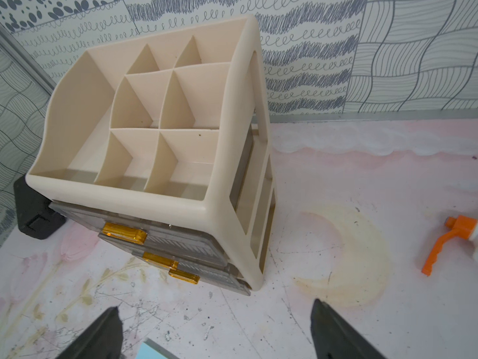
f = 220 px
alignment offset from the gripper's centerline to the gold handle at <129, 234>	Left: 7.7 cm, then down: 3.0 cm.
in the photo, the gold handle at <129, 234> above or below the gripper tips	Above.
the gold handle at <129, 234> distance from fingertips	12.6 cm.
